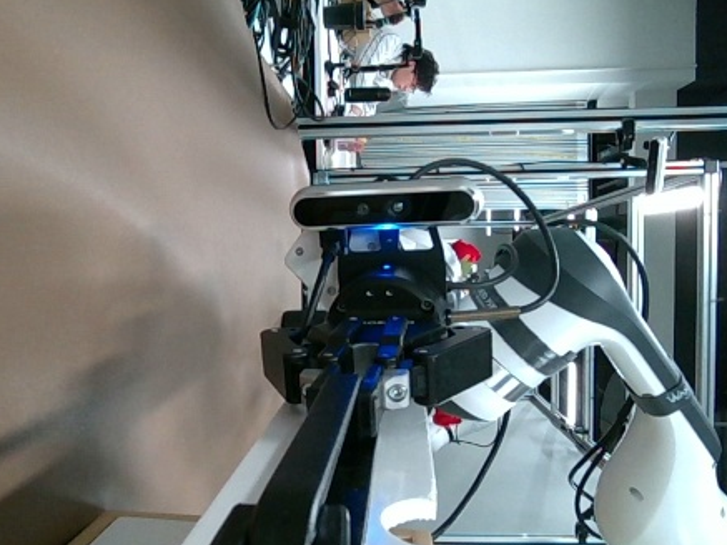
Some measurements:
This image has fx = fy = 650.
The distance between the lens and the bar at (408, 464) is 22.4cm.
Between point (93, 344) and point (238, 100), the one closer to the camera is point (93, 344).
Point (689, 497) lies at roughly 55.2cm from the camera.
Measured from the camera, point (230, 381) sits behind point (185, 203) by 16.9cm.
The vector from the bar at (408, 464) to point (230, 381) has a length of 59.8cm.
